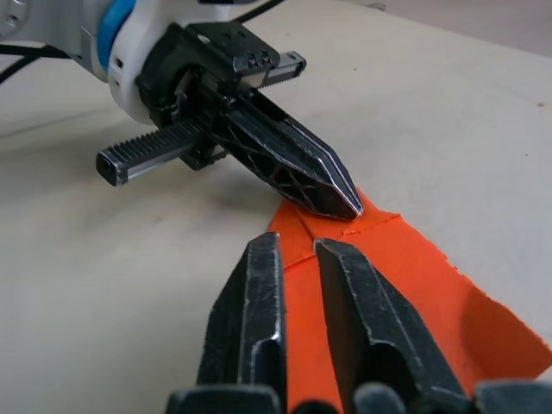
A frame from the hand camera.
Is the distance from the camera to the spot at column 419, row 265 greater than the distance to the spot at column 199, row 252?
No.
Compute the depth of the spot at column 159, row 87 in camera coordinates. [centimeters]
13.5cm.
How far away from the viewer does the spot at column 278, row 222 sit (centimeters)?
15.3cm.
